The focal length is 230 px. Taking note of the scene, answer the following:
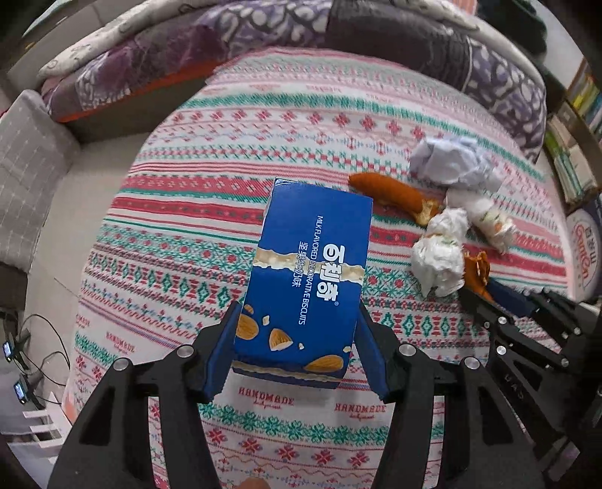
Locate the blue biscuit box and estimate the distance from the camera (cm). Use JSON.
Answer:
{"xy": [309, 271], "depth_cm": 10.7}

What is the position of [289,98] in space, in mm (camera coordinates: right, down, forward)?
(-8, -174, 228)

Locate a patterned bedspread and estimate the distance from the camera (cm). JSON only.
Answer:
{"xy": [286, 143], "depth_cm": 21.0}

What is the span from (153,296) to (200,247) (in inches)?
2.39

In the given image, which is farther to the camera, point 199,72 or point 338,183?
point 199,72

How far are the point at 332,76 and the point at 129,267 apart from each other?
32.6 cm

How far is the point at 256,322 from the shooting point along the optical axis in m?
0.101

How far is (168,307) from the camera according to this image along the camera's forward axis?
0.537 ft

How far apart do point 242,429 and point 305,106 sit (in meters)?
0.314

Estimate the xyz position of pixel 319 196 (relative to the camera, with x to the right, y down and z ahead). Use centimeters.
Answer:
(1.2, -2.7, 11.7)

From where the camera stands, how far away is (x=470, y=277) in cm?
15.1

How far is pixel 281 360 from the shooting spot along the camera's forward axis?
0.096 meters

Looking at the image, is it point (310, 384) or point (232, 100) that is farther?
point (232, 100)

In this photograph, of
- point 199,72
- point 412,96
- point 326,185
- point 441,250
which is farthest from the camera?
point 199,72

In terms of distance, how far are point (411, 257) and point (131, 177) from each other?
0.984 feet

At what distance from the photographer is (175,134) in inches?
8.88

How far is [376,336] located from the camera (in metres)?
0.085

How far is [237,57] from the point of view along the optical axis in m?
0.321

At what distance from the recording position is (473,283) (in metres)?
0.149
